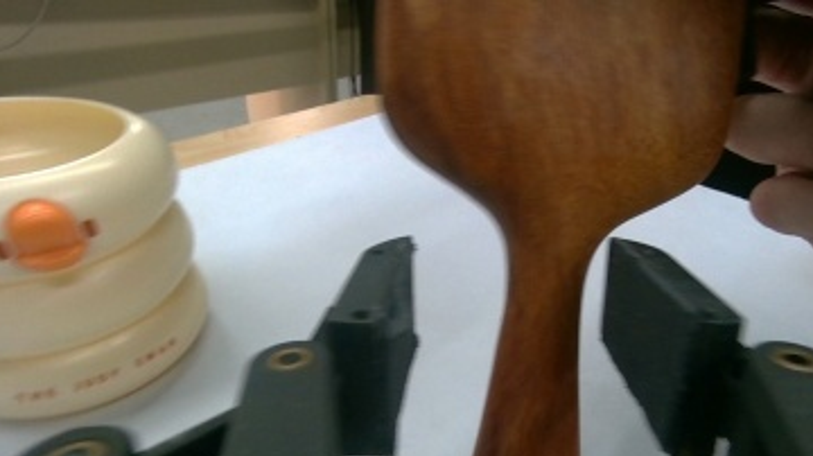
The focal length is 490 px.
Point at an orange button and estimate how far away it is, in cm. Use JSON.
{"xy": [44, 233], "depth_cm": 14.8}
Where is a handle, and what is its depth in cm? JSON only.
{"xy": [536, 373], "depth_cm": 9.1}
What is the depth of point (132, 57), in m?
1.273
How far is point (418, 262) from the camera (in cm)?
30.5
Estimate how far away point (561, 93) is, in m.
0.088
